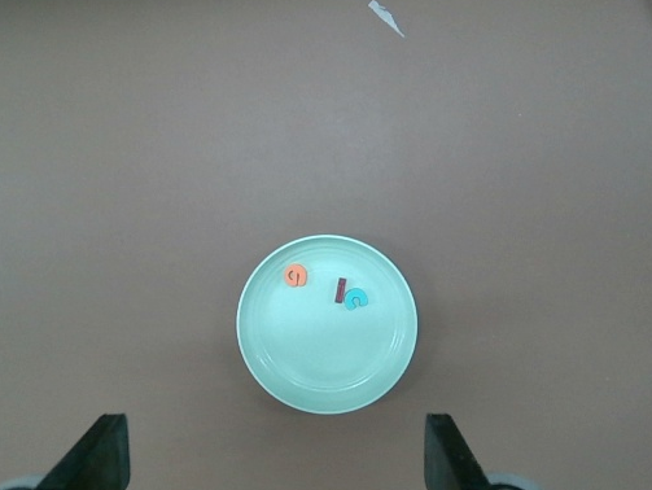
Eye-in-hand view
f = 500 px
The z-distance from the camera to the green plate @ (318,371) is 56.9cm.
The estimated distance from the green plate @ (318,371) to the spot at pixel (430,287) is 15.8cm.
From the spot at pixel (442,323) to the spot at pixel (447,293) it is 3.4cm.
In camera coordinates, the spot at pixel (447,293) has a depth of 56.9cm.
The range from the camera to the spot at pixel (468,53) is 55.2cm.
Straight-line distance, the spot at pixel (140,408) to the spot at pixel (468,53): 55.1cm.
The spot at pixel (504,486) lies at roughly 11.2cm from the camera.
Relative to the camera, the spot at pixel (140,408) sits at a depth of 58.4cm.
